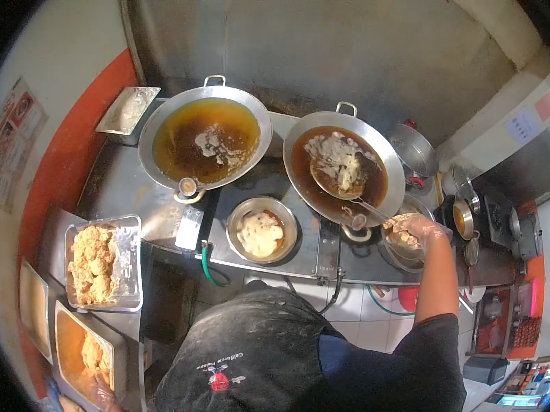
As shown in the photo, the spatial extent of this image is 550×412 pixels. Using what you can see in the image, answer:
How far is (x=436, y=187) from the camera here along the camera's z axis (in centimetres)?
105.5

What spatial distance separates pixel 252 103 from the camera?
29.12 inches

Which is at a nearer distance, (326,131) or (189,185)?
(189,185)

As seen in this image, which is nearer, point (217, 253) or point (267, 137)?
point (267, 137)

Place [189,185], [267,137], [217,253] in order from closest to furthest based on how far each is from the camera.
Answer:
1. [189,185]
2. [267,137]
3. [217,253]

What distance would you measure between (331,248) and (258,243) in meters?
0.28

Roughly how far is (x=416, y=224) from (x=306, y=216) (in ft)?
1.68

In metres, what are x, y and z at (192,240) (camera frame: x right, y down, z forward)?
(-0.298, 0.122, 0.712)

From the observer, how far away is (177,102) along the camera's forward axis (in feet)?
2.34

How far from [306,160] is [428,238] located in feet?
1.56

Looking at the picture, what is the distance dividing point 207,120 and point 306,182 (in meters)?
0.44

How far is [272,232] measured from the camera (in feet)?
2.71

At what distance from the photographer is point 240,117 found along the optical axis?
0.74m

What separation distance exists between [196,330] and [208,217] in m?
0.48

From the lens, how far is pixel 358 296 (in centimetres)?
139.1

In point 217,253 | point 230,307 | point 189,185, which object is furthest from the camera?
point 217,253

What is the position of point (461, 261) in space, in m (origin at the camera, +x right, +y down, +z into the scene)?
(1.116, 0.343, 0.864)

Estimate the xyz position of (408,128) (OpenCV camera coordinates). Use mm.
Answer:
(753, -452, 968)

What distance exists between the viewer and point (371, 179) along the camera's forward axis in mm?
737

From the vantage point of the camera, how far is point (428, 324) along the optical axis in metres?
0.25

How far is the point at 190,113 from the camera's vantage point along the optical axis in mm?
713

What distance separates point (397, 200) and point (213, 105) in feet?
2.59
